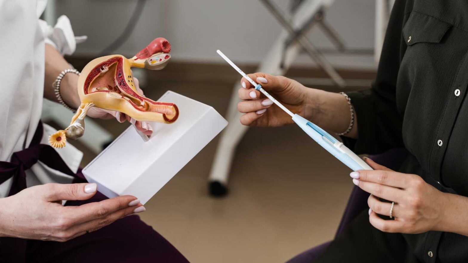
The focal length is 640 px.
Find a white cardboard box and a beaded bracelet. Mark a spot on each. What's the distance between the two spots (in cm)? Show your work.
White cardboard box: at (155, 152), depth ≈ 78.7 cm
Beaded bracelet: at (352, 115), depth ≈ 89.6 cm
Gap in the image plane ≈ 26.6 cm
Depth gap = 89.6 - 78.7 = 10.9 cm
Total distance = √(gap in the image plane² + depth gap²) = √(26.6² + 10.9²) = 28.7 cm
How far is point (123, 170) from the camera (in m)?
0.790
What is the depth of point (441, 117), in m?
0.779
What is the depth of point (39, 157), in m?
0.844
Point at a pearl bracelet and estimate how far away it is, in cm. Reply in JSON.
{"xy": [57, 87], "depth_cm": 88.1}
